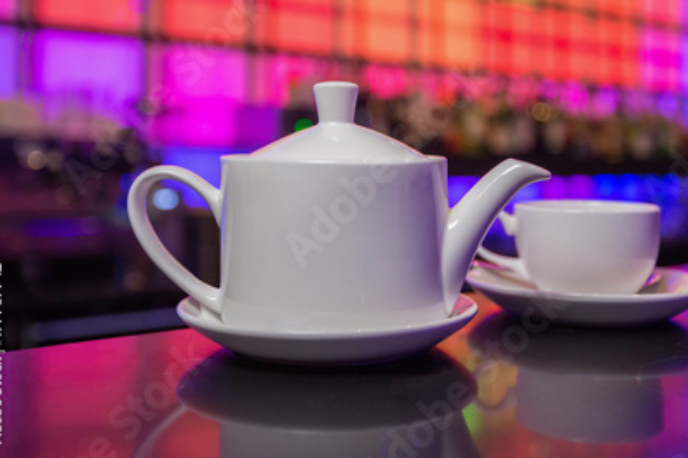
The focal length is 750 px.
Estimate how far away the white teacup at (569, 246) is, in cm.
51.4
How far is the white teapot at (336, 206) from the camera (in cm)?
40.2
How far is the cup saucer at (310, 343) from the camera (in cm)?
38.6
